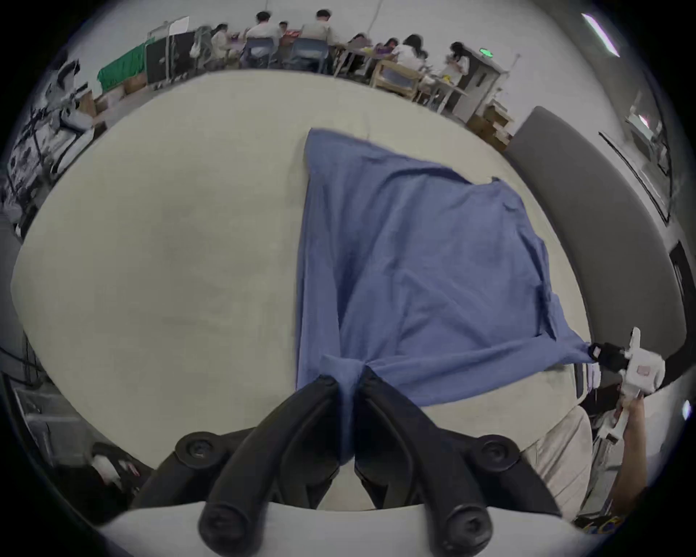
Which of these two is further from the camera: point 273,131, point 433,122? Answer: point 433,122
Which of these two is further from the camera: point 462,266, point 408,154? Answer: point 408,154
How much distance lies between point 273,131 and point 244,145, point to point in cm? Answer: 8.2 cm
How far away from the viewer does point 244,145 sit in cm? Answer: 28.4 cm
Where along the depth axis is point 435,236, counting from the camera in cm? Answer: 29.4 cm
